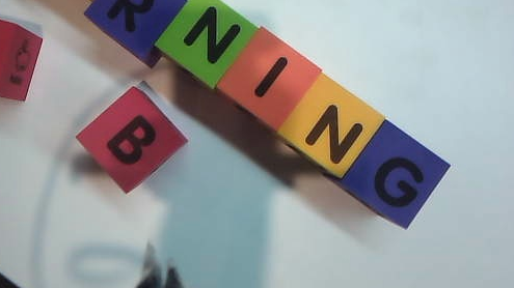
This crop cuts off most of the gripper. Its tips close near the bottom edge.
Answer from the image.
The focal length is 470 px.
left or right to line up w/ the blue block seen at <136, 6>?
=> left
Lateral shift needed to align the end effector with the purple block seen at <395, 174>? Round it.
=> right: 13 centimetres
the depth at the orange block seen at <268, 79>? Round it.
=> roughly 31 centimetres
Measured only along the gripper's pointing direction, how far away from the fingertips is the purple block seen at <395, 174>? Round it.
=> roughly 17 centimetres
